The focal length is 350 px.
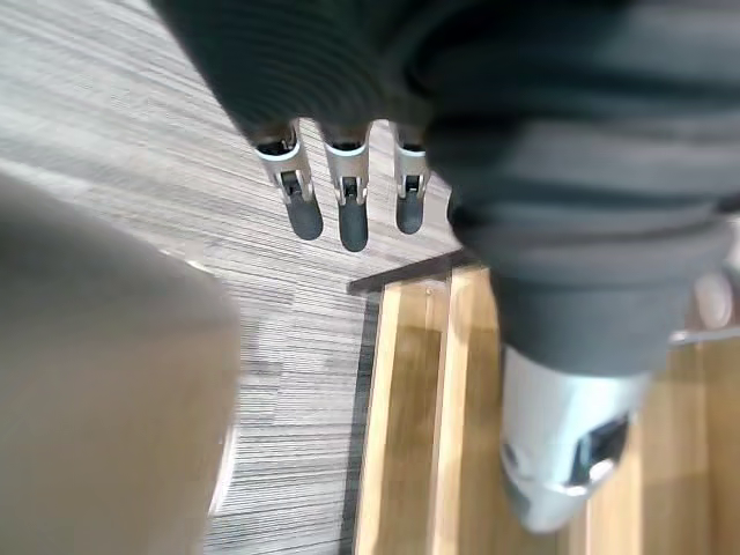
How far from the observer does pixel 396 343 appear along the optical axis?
1.879ft

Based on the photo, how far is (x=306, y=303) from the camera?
0.604m

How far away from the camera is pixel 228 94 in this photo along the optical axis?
8.0 cm

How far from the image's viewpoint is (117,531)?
0.353 feet

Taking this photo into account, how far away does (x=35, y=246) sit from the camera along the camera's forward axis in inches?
4.81

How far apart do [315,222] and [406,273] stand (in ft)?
1.063

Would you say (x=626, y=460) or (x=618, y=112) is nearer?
(x=618, y=112)

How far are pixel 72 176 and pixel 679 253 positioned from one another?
0.622m

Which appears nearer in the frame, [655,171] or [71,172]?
[655,171]

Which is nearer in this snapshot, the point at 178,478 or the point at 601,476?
the point at 601,476

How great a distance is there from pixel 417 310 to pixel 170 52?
560 mm

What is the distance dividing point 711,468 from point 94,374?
1.625 feet

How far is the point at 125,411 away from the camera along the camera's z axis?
0.401 feet

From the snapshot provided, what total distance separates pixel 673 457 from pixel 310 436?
0.477 meters

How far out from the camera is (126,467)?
116 mm

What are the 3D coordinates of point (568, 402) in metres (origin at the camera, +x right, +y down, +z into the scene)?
(0.033, 0.021, 0.062)

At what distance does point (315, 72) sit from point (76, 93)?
0.602 meters

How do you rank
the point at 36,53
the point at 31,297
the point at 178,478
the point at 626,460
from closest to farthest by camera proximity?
1. the point at 31,297
2. the point at 178,478
3. the point at 626,460
4. the point at 36,53

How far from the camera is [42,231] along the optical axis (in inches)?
5.40

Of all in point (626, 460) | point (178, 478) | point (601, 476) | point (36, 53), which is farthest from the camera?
point (36, 53)

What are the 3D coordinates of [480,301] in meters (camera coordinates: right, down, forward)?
(0.118, 0.016, 0.409)

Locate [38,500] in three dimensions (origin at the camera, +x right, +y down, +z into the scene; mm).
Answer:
(-85, 53, 85)

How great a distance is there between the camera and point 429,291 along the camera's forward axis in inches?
24.39
